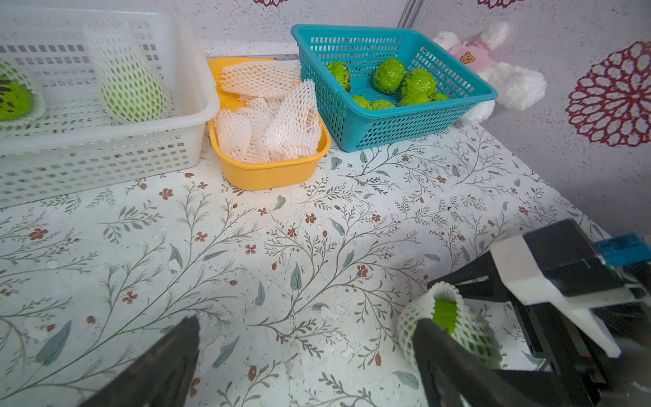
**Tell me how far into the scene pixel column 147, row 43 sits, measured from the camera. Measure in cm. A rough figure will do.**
Somewhere near 36 cm.

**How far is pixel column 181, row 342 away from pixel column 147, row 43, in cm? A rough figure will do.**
Looks like 46 cm.

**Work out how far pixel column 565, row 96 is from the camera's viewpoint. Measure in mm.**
477 mm, roughly.

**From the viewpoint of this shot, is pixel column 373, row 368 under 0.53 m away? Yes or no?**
yes

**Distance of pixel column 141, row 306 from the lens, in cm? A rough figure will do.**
It's about 23 cm away.

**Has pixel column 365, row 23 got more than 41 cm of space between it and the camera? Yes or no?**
yes

